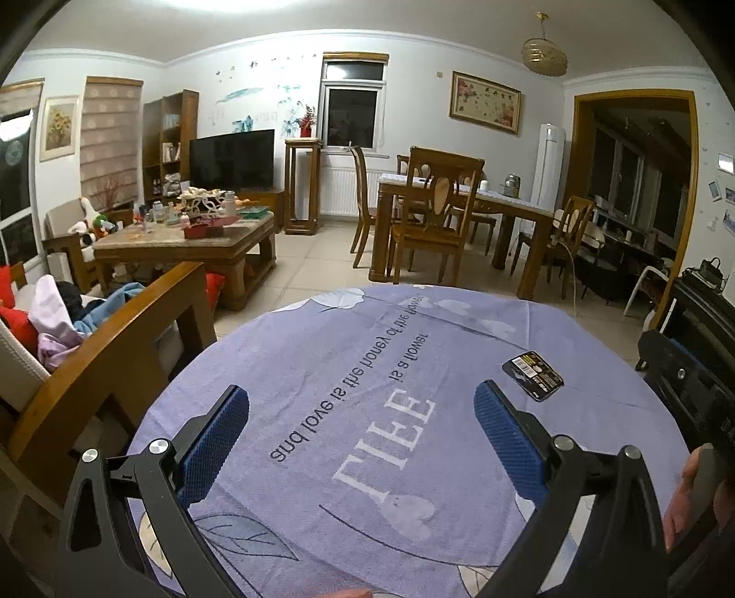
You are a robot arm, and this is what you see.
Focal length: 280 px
please estimate depth for pixel <211, 198>
Use m. A rough figure will do. Just the number.
1.8

1 m — is pixel <336, 110> closer than that to the camera? (yes/no)
No

Based on this photo, what's the distance between pixel <500, 268> and pixel <336, 110> (m)? A rough figure will do. Just the number.
2.8

How long would a straight line from pixel <211, 198> to pixel <359, 322> be (m)? A rough figure will do. Just the number.
2.0

Pixel <500, 268> vs pixel <349, 352>, which is nearer the lens?
pixel <349, 352>

I want to know how far pixel <451, 149> is from the camera. Use m. A rough figure will do. Just the number.
3.1

